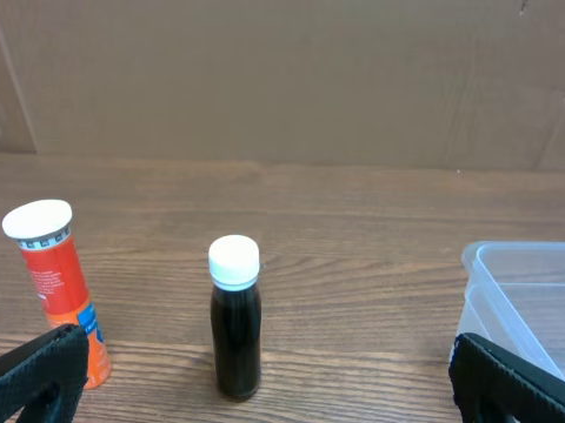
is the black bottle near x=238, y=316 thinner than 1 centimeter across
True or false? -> False
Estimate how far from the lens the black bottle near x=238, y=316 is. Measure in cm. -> 22.0 centimeters
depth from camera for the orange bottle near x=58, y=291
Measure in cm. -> 21.9 centimeters
